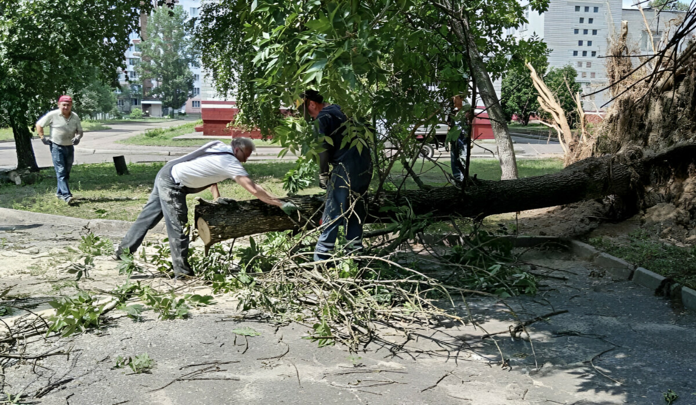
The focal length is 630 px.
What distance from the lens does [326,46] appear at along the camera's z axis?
3959 millimetres

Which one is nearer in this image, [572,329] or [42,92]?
[572,329]

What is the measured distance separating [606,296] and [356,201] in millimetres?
2497

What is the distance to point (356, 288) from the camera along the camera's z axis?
17.2ft

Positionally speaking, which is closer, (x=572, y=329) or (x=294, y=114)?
(x=572, y=329)

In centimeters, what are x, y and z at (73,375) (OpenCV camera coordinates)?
(-172, 108, 396)

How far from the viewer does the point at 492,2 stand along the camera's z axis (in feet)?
37.6

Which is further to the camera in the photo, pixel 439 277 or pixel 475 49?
pixel 475 49

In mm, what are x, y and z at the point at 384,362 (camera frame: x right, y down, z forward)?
(249, 1084, 4289)

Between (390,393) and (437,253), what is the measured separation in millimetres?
3327

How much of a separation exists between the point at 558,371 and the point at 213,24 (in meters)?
12.6

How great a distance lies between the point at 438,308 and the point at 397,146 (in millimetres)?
2017

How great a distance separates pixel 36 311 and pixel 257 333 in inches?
77.1

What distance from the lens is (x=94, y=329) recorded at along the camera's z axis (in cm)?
482

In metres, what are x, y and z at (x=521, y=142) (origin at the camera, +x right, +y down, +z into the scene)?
(7.82, -2.70, 28.61)

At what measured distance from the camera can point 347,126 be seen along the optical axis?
5.45 metres

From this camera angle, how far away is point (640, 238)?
7582 mm

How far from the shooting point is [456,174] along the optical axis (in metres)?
10.6

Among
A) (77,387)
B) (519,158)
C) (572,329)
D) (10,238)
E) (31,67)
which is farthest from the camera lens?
(519,158)

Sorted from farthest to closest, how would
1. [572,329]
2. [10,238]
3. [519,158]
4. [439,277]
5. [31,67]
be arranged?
[519,158], [31,67], [10,238], [439,277], [572,329]

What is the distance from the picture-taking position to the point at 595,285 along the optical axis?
20.7 feet

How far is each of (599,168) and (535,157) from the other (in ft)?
39.7

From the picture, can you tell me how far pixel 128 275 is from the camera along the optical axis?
19.1 feet
